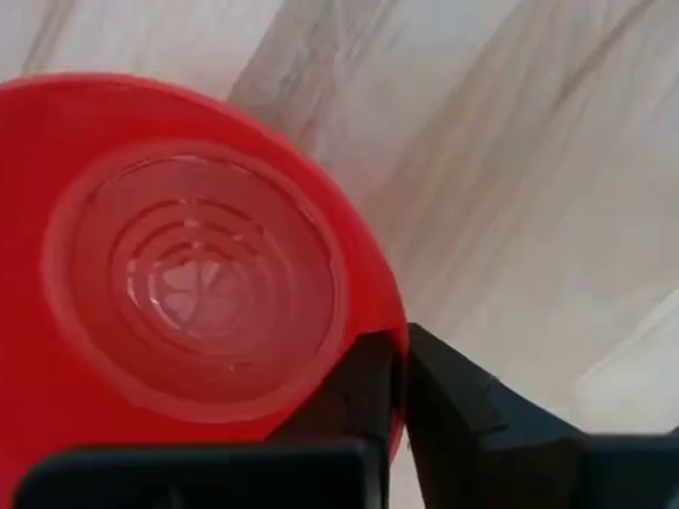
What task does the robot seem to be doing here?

gripping a bowl by its rim

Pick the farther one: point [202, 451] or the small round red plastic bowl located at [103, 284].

the small round red plastic bowl located at [103, 284]

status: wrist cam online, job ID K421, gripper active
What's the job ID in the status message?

The job ID is K421.

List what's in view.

red bowl, black gripper fingers, wood-grain surface

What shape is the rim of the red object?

round, curved

